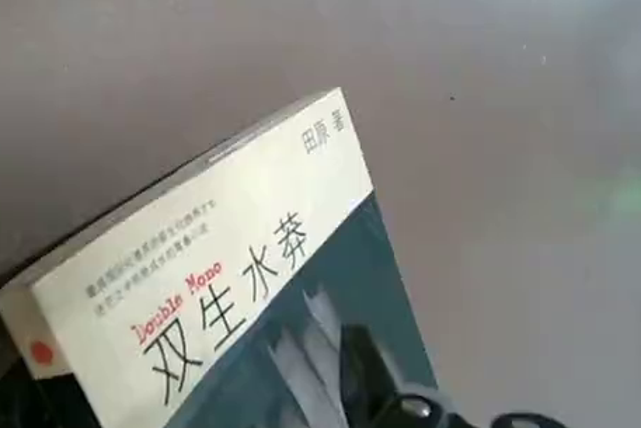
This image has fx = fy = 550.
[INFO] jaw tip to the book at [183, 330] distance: 1.2 centimetres
